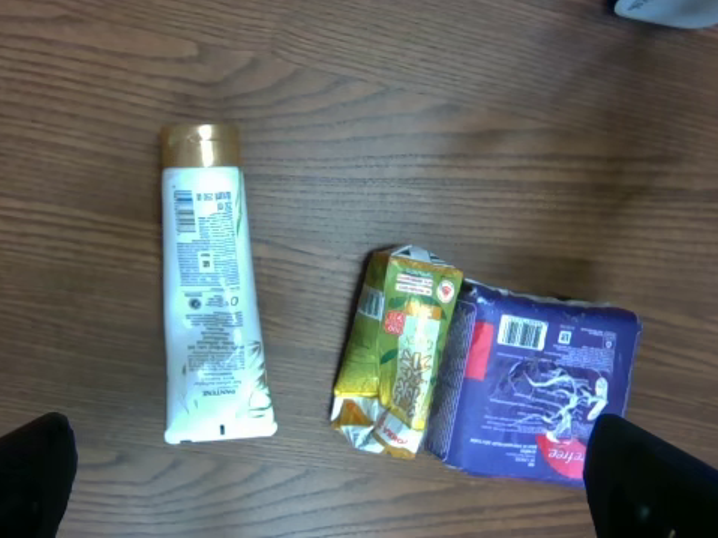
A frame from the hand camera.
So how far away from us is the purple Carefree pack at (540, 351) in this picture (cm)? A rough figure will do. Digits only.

32

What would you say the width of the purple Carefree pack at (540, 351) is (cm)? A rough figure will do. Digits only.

13

